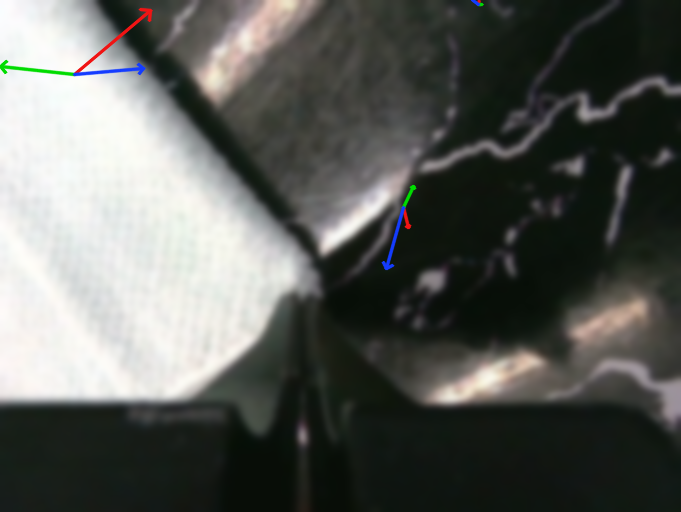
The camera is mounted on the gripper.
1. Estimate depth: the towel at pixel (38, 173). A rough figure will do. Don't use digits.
Sixteen centimetres.
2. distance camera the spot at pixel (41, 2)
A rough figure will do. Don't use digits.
Fourteen centimetres.
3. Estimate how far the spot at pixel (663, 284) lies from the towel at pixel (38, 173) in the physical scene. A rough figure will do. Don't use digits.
Seventeen centimetres.
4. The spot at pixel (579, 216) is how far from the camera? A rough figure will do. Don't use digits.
Twelve centimetres.
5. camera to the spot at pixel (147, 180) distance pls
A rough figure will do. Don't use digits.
Fifteen centimetres.
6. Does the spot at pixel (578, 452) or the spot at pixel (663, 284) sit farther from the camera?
The spot at pixel (663, 284).
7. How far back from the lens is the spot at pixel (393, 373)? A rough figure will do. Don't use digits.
Fifteen centimetres.
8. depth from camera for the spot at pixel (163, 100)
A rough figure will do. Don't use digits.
Fourteen centimetres.
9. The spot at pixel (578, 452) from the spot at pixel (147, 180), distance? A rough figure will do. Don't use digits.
Fourteen centimetres.
